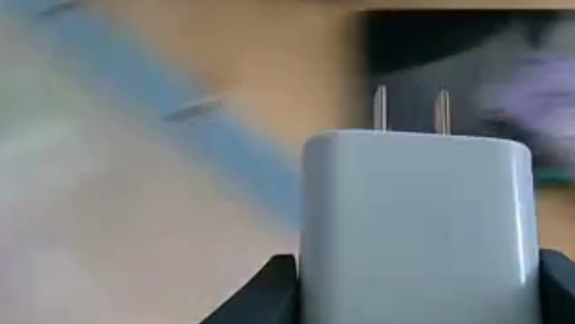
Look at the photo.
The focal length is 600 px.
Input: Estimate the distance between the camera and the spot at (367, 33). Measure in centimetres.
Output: 29.4
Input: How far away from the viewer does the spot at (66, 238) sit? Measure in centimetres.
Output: 23.9
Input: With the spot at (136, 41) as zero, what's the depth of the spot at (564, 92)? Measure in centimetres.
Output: -7.5
